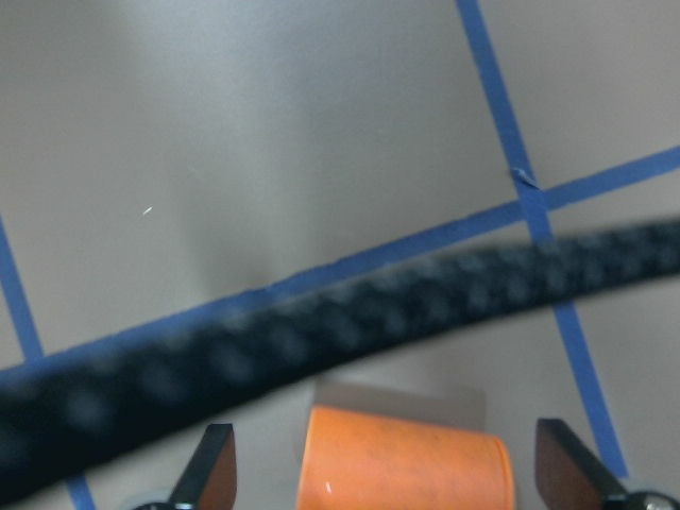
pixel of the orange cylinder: x=404, y=462
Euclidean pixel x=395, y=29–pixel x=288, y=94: 5.8 cm.
